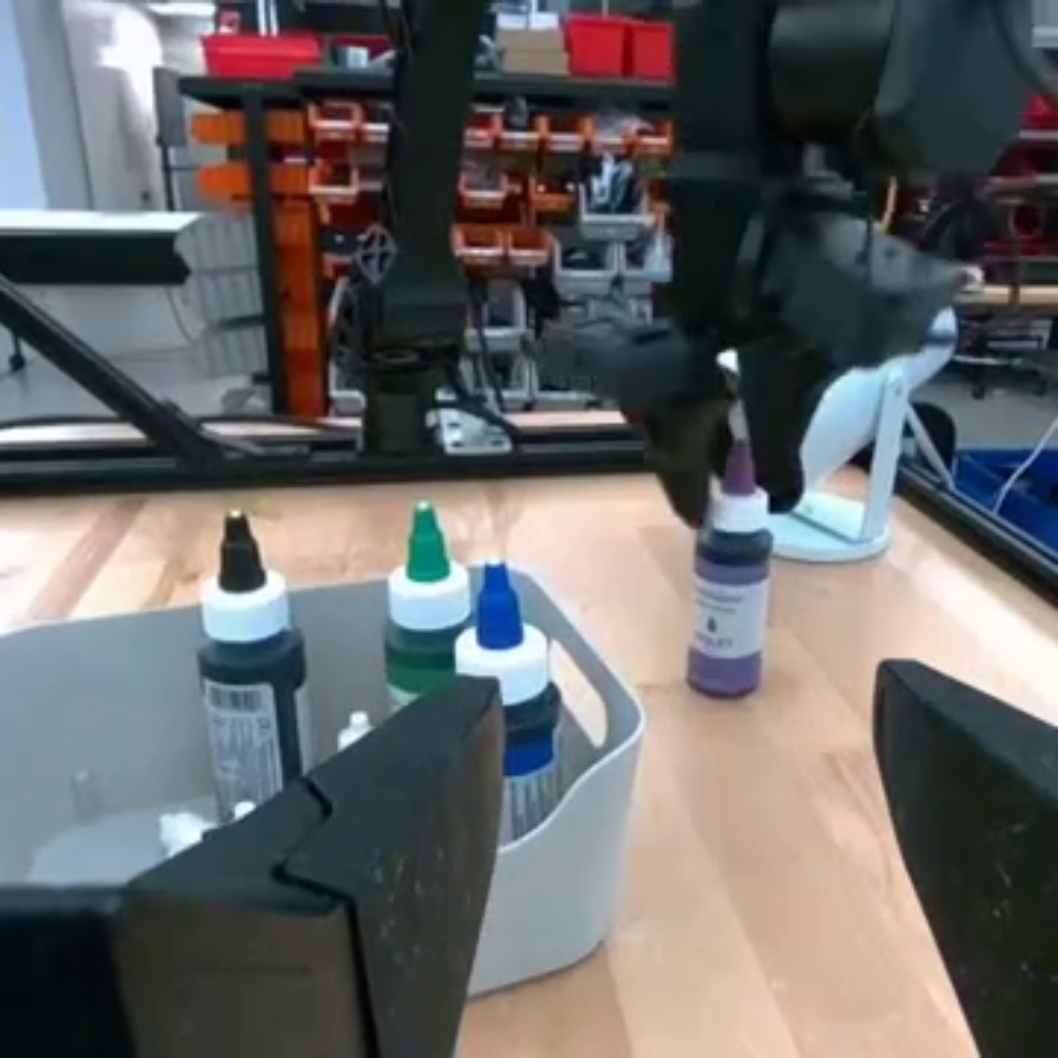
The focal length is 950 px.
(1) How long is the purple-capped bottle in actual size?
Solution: 11.8 cm
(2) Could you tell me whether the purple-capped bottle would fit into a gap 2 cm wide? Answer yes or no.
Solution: no
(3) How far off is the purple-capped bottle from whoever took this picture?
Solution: 41.6 cm
